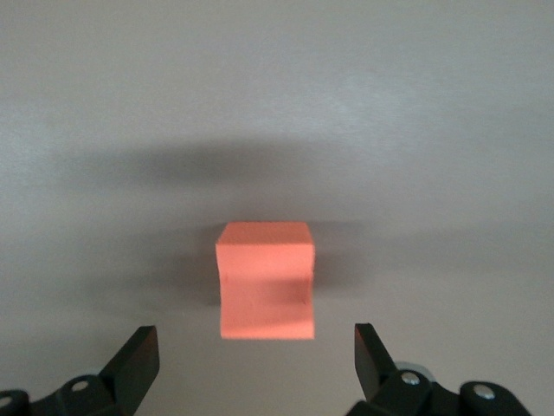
Give me the depth of pixel [478, 114]. (in centimeters) Leave out the unit.

24.2

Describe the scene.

A single coral-orange block sits on a plain grey surface, with soft shadows around it. Two black gripper fingers with metal screws reach in from the bottom left and bottom right, spread apart with the block ahead of them.

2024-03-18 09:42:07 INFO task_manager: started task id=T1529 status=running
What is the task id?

T1529

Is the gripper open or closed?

It's open.

